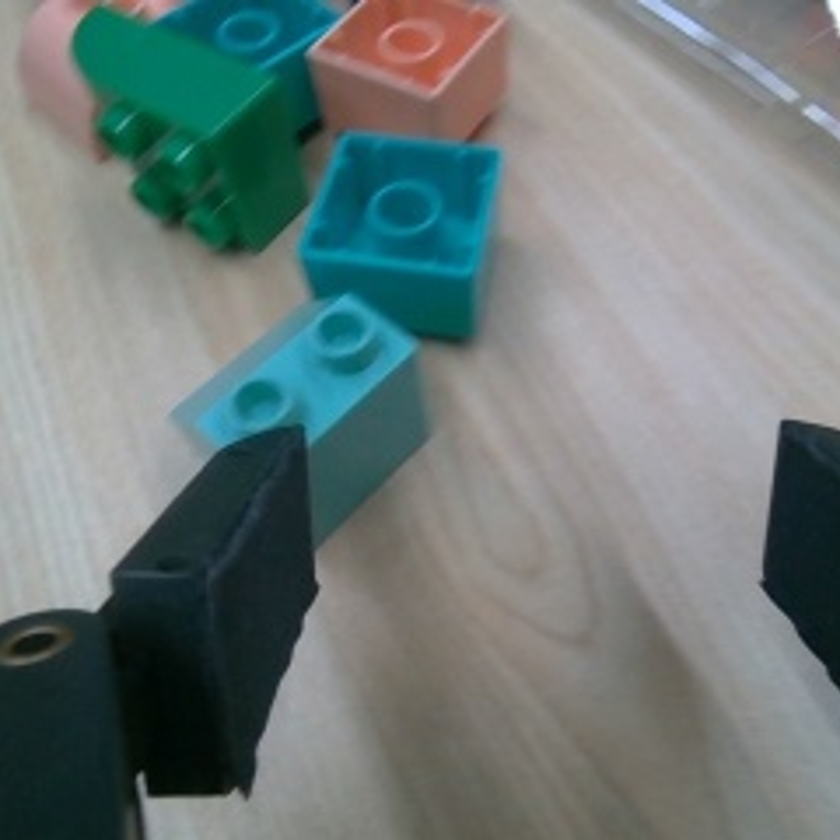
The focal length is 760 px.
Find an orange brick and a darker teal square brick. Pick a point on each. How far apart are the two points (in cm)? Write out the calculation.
Orange brick: pixel (411, 61), depth: about 15.9 cm
Darker teal square brick: pixel (404, 229), depth: about 13.5 cm
Difference across the image: about 4.1 cm
Depth difference = 15.9 - 13.5 = 2.4 cm
Distance = sqrt(difference across the image^2 + depth difference^2) = sqrt(4.1^2 + 2.4^2) = 4.8 cm
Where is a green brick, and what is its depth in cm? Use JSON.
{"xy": [187, 124], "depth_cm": 13.9}
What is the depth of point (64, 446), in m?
0.142
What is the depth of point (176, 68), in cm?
14.7
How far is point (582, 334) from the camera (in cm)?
15.3
